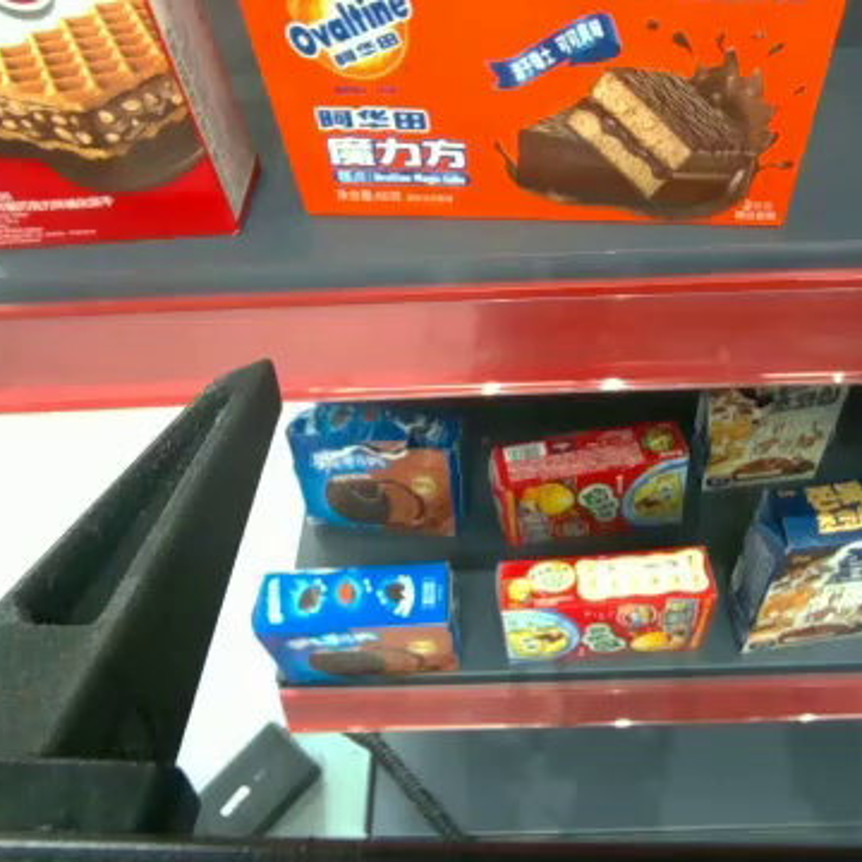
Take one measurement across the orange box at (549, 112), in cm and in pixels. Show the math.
Physical size ≈ 15.1 cm
Edge pixels: (276, 112), (815, 112)
Size in the image = 815 − 276 = 539 px
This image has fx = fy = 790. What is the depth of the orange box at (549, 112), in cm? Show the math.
Depth = focal length × physical size / size in the image = 790 × 15.1 / 539 = 22.1 cm
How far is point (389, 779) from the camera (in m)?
0.903
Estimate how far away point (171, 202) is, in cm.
24.8
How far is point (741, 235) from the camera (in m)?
0.245
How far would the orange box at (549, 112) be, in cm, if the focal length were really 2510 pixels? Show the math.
Depth = focal length × physical size / size in the image = 2510 × 15.1 / 539 = 70.3 cm
